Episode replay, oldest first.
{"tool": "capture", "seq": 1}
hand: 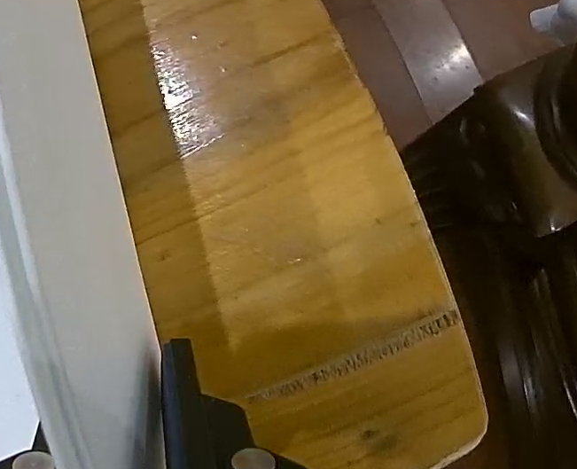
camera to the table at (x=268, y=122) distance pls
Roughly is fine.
147 millimeters
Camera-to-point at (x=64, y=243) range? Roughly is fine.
75 millimeters
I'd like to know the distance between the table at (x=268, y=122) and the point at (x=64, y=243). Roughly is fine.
84 millimeters
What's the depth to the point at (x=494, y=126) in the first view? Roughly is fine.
380 millimeters
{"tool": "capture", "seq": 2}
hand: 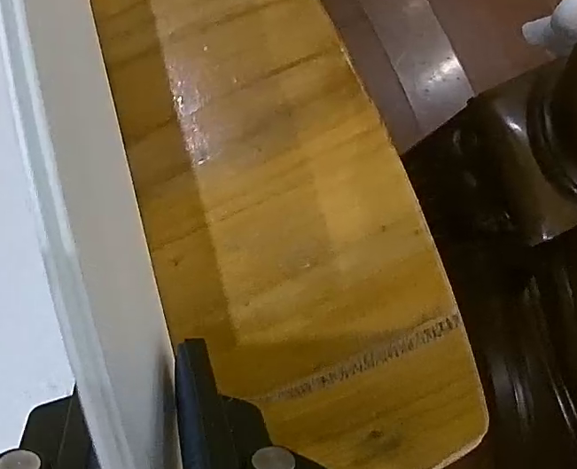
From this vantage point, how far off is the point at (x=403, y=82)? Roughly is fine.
849 millimeters
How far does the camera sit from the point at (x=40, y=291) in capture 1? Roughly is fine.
62 millimeters
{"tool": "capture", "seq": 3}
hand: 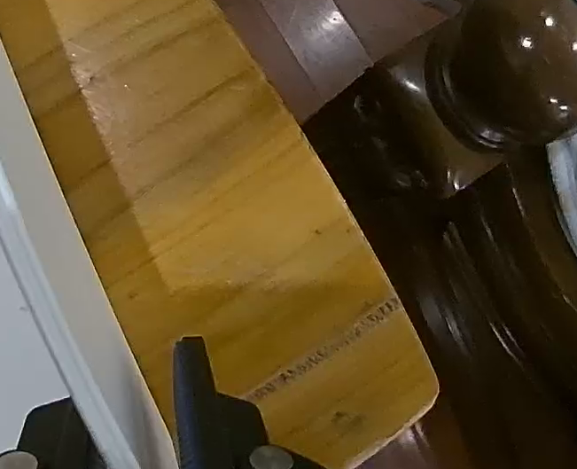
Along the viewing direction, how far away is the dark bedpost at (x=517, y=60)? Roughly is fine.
312 millimeters
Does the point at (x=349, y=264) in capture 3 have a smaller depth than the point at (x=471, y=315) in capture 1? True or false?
true
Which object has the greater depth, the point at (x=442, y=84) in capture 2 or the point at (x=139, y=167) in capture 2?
the point at (x=442, y=84) in capture 2
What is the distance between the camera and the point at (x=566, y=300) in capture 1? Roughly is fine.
471 millimeters
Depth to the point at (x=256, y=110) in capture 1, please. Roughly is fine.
147 millimeters
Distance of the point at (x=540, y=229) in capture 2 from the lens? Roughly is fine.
375 millimeters
